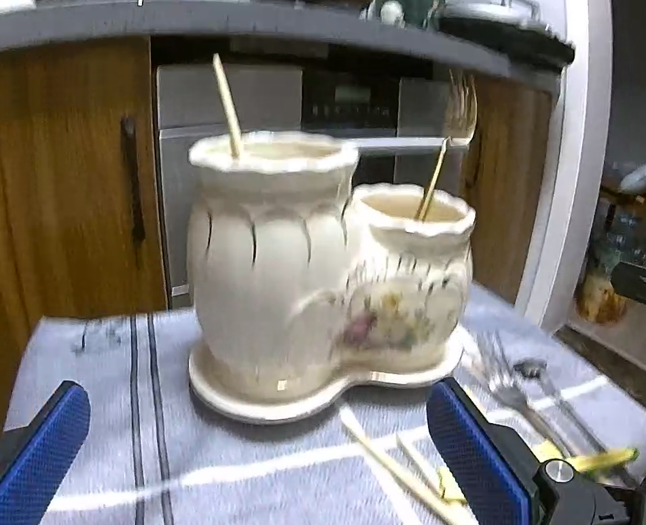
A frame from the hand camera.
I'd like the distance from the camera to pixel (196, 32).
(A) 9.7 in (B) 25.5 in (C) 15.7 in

(C) 15.7 in

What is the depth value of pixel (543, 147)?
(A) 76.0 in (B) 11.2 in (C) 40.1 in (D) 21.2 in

(C) 40.1 in

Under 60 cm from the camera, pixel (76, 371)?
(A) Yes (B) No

(A) Yes

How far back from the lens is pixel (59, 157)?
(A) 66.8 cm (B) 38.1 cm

(B) 38.1 cm

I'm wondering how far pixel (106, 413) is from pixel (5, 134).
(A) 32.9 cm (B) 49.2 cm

(A) 32.9 cm

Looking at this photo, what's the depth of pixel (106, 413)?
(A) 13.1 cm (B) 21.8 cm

(B) 21.8 cm

